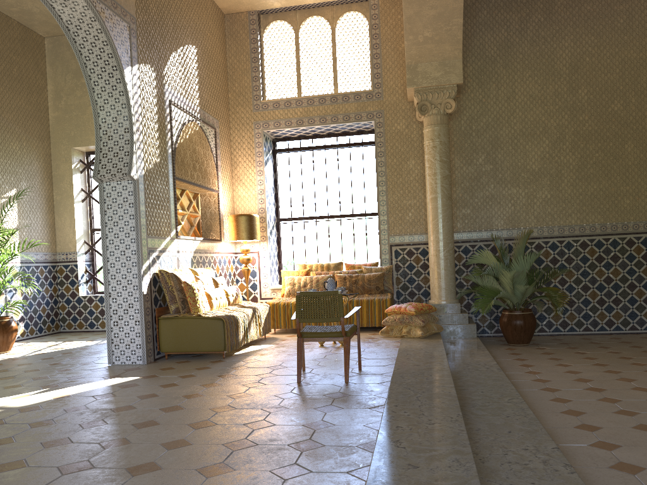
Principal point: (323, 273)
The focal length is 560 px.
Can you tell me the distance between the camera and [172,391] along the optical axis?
286 inches

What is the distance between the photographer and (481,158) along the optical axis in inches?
520

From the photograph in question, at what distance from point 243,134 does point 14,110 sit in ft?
18.5

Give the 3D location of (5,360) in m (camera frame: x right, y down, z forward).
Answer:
(-6.02, 1.65, 10.58)

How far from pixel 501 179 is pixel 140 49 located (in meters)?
8.29

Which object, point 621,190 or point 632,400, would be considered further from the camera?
point 621,190

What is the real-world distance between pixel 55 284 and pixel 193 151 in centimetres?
624

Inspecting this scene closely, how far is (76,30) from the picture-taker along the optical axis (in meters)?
8.65

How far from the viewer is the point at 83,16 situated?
845 centimetres

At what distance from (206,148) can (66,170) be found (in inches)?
196

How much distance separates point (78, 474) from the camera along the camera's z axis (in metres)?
4.40

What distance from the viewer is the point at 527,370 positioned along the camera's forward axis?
30.6 ft

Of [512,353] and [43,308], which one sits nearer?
[512,353]

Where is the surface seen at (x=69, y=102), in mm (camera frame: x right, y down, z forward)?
(-6808, -4583, 14977)

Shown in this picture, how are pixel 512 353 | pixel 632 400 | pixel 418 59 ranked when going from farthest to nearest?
pixel 418 59, pixel 512 353, pixel 632 400

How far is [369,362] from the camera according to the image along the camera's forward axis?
8.64 m

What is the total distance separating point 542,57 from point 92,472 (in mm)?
12743

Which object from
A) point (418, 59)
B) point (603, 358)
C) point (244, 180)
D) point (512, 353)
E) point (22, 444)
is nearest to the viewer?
point (22, 444)

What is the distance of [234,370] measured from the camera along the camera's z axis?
853 cm

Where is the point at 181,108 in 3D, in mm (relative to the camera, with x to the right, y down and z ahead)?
(-2857, -3334, 11269)

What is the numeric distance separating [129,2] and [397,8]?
22.0ft

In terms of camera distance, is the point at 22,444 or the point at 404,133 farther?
the point at 404,133

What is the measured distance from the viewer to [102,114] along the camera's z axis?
9.36 metres
